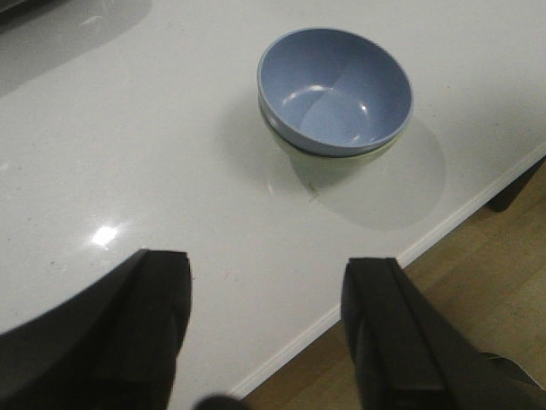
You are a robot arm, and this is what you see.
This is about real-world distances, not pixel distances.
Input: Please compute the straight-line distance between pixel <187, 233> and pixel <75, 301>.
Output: 30.1 centimetres
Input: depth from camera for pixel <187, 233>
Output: 38.5 centimetres
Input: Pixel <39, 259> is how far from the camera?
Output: 38.1 centimetres
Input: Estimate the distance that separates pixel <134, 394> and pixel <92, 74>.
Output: 46.6 centimetres
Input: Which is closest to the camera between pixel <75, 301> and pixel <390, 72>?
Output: pixel <75, 301>
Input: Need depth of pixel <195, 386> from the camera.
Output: 33.2 centimetres
